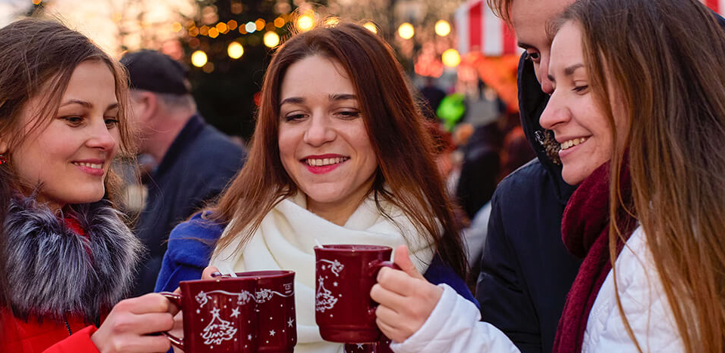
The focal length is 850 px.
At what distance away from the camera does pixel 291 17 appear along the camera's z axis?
128 inches

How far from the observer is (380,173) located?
273 centimetres

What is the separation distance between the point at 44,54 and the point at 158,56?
11.6 ft

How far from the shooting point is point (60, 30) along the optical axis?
2.23 metres

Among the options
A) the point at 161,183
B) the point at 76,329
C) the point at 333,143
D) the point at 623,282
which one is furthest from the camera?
the point at 161,183

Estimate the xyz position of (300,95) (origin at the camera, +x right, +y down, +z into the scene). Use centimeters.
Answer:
(-19, -25, 260)

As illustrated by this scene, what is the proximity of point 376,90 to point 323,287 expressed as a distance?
36.9 inches

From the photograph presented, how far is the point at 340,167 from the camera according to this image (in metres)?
2.59

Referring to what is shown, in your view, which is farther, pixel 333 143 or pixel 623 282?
pixel 333 143

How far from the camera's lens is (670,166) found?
1825 millimetres

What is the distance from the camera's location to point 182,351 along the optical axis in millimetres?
1966

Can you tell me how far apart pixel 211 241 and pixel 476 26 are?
5.42m

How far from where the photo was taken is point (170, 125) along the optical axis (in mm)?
5367

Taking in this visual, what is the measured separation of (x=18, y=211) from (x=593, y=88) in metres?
1.40

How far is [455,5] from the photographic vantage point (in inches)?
1412

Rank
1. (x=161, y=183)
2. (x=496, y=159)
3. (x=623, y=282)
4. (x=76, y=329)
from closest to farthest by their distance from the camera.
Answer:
(x=623, y=282) → (x=76, y=329) → (x=161, y=183) → (x=496, y=159)

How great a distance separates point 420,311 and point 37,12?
5.32 ft

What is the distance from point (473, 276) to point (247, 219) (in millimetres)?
3206

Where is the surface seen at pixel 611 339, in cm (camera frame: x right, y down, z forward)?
(51, 34, 179)

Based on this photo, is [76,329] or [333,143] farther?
[333,143]

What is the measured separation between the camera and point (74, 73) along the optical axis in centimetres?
217

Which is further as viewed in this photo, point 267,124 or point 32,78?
point 267,124

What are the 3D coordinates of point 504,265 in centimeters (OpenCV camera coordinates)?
(44, 27, 265)
